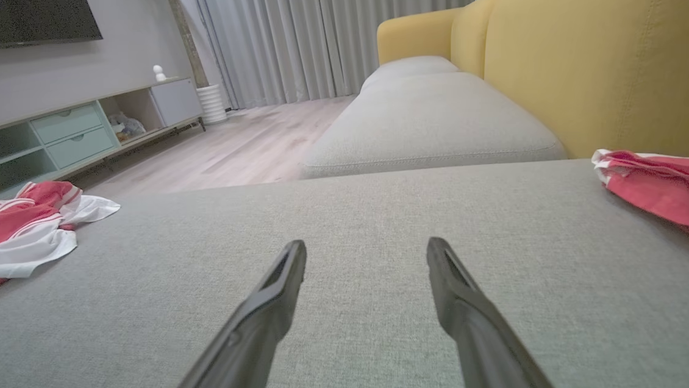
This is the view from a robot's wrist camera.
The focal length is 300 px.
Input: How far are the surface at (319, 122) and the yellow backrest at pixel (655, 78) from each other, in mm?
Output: 2300mm
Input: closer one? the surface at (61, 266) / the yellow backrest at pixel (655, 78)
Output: the surface at (61, 266)
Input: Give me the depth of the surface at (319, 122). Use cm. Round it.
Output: 258cm
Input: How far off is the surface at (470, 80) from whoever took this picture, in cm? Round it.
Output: 116cm
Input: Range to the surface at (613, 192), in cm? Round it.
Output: 29cm
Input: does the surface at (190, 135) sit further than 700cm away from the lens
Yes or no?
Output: no
